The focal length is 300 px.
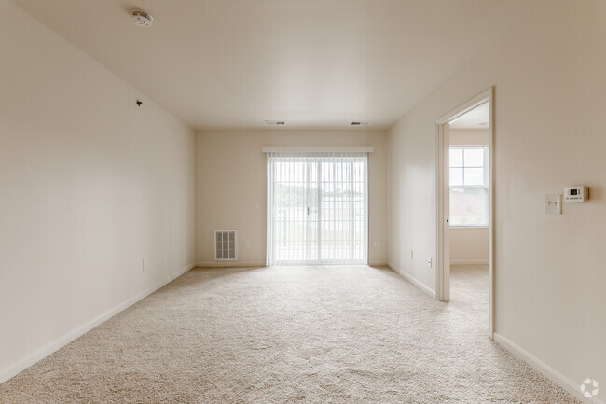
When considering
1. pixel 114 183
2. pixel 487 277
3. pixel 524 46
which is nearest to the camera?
pixel 524 46

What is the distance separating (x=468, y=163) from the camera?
5.85 meters

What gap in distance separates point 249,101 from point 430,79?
221cm

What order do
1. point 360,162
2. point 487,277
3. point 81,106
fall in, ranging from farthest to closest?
point 360,162
point 487,277
point 81,106

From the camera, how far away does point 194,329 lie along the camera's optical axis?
2.76 meters

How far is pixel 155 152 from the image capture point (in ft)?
13.4

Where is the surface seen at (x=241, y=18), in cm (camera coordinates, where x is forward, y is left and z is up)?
(223, 45, 135)

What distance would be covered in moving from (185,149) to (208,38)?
2.90 metres

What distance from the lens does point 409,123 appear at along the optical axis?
4492mm

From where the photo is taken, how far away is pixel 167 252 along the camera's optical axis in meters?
4.43

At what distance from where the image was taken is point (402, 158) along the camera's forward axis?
4840 millimetres

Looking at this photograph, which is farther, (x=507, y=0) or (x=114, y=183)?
(x=114, y=183)

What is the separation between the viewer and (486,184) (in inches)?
227

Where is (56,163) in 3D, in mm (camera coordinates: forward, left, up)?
(2410, 1956, 303)

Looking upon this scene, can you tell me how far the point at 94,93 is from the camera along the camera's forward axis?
9.41ft

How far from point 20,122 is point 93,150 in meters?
0.78

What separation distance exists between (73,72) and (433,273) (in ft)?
13.9

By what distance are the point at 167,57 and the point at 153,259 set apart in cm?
251

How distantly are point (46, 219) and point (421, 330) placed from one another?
10.5 ft

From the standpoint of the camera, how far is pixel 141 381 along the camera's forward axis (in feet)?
6.43

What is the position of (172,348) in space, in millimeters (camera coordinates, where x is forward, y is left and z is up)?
(2402, 1035, -1157)

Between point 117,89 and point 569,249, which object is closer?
point 569,249

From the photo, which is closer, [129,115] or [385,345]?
[385,345]
